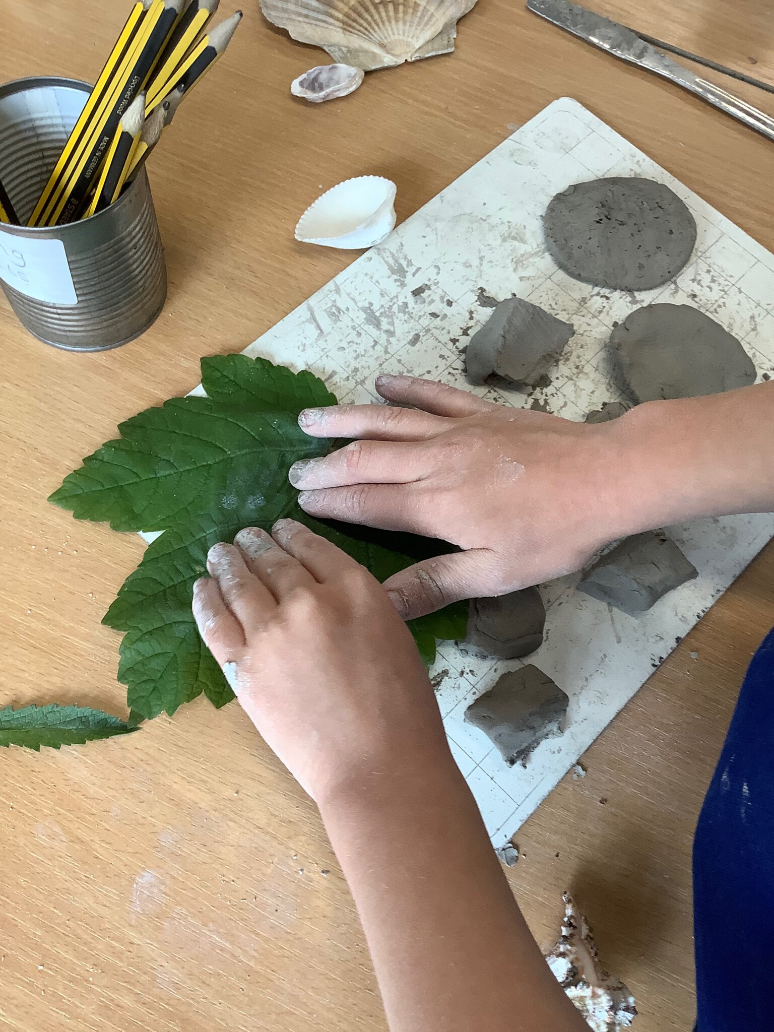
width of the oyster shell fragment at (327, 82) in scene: 1.8 centimeters
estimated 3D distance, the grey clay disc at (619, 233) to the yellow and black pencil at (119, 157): 24.8 centimeters
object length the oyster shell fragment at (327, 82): 3.9 centimeters
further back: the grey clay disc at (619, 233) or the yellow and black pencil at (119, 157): The grey clay disc
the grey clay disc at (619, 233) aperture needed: 7.6 centimeters
